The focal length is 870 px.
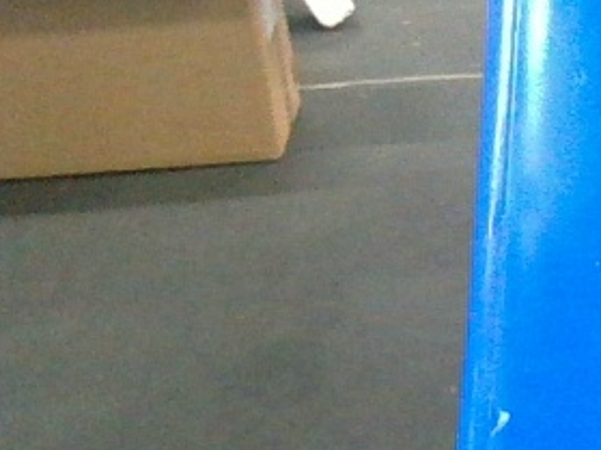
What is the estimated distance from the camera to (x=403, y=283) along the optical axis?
768mm

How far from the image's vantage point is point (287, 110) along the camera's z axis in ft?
4.001

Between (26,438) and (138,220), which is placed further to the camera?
(138,220)

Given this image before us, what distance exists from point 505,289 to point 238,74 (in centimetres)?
101.8

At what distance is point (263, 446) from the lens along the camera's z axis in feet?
1.896

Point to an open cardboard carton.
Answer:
(76,54)

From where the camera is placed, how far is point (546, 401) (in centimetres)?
7.6

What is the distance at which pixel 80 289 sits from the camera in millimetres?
851

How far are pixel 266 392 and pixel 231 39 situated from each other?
54.1 centimetres

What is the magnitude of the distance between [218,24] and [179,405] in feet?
1.795

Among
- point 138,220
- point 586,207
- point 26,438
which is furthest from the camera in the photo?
point 138,220

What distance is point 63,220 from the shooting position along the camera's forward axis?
3.346 feet

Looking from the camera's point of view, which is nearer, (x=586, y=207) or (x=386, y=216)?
(x=586, y=207)

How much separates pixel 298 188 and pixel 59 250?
0.857 feet

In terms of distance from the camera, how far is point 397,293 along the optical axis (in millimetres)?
752

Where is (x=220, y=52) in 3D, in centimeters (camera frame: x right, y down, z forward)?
(-8.5, -19.4, 107.3)

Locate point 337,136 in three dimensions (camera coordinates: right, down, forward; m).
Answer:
(0.052, -0.116, 1.202)

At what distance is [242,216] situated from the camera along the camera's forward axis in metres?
0.967
